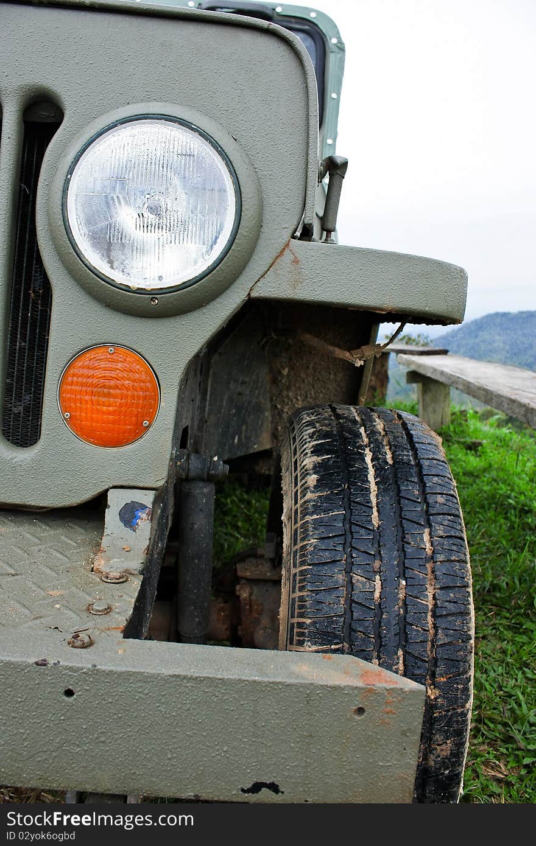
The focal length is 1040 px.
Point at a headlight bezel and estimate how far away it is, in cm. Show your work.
Pixel: (188, 288)
Opposite edges: (54, 173), (251, 256)
Span in pixels = sqrt((251 - 54)^2 + (256 - 173)^2) = 214 px
Real span ≈ 21.7 cm
Depth = focal length * real span / span in pixels = 1040 * 21.7 / 214 = 105.5 cm
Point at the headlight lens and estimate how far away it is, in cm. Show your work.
Pixel: (151, 205)
Opposite edges: (67, 213), (238, 195)
Span in pixels = sqrt((238 - 67)^2 + (213 - 195)^2) = 172 px
Real span ≈ 17.3 cm
Depth = focal length * real span / span in pixels = 1040 * 17.3 / 172 = 104.6 cm
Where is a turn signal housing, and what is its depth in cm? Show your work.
Pixel: (108, 396)
Opposite edges: (71, 360), (145, 431)
Span in pixels = sqrt((145 - 71)^2 + (431 - 360)^2) = 103 px
Real span ≈ 10.8 cm
Depth = focal length * real span / span in pixels = 1040 * 10.8 / 103 = 109.0 cm
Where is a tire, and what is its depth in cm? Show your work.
Pixel: (381, 564)
Opposite edges: (327, 405), (455, 798)
Span in pixels = sqrt((455 - 327)^2 + (798 - 405)^2) = 413 px
Real span ≈ 44.8 cm
Depth = focal length * real span / span in pixels = 1040 * 44.8 / 413 = 112.8 cm
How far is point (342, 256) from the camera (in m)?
1.070
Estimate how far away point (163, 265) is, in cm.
104.6
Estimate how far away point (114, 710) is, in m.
0.862
